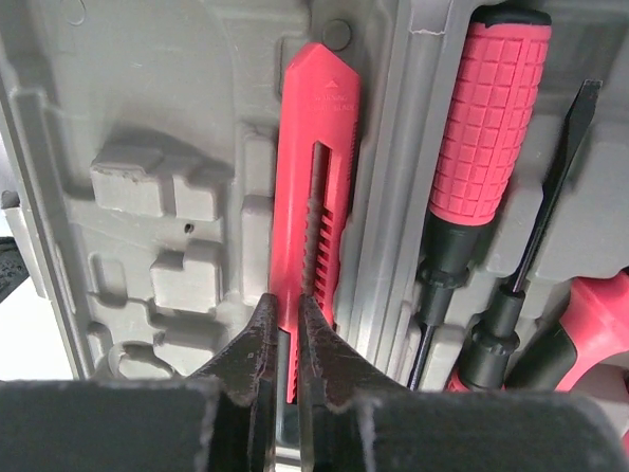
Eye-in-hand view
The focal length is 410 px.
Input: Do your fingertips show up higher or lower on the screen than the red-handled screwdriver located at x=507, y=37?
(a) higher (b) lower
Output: (b)
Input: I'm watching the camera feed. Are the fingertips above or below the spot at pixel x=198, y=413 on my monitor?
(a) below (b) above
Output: (b)
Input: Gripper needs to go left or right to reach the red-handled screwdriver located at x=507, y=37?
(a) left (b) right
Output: (b)
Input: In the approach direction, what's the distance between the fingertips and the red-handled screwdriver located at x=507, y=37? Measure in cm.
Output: 2.1 cm.
